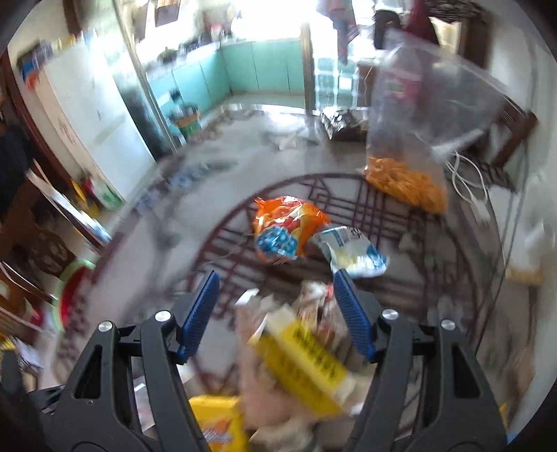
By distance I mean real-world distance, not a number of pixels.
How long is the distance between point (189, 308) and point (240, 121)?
0.532m

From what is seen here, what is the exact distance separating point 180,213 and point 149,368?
0.346 metres

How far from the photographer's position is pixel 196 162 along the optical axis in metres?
0.441

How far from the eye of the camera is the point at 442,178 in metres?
0.241

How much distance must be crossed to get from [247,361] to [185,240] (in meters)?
0.216

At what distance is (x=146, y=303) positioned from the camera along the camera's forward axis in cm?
26.5

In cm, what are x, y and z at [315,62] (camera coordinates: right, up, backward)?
(17.8, 71.6, -78.6)

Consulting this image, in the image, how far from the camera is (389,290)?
0.790ft

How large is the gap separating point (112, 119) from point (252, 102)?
1.600 m

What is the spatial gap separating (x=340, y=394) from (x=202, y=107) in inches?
104.03

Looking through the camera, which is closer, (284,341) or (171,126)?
(284,341)

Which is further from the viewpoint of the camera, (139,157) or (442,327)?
(139,157)

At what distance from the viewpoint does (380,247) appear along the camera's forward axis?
27.9 cm

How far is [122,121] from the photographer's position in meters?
1.254

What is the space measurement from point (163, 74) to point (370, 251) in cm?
218.4

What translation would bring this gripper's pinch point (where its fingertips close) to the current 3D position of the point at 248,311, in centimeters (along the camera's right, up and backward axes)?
(-2.9, -5.3, -6.3)

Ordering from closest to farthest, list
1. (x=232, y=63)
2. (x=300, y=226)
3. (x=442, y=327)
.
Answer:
1. (x=442, y=327)
2. (x=300, y=226)
3. (x=232, y=63)

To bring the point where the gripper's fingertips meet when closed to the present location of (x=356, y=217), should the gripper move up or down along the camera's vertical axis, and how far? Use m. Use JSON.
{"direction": "up", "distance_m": 0.037}

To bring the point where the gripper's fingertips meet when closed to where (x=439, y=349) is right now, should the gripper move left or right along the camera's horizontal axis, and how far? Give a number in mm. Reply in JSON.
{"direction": "right", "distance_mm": 60}

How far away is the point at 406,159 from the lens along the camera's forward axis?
0.298 m

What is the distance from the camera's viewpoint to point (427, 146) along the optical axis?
259 mm

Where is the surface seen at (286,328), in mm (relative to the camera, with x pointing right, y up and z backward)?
(8, -91, -160)

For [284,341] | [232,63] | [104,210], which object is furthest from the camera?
[232,63]

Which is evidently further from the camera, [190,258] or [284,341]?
[190,258]

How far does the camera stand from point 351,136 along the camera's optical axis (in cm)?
40.5

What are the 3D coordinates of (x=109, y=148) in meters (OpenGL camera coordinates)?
(-1.311, 0.547, -1.229)

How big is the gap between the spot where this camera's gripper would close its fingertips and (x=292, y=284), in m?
0.146
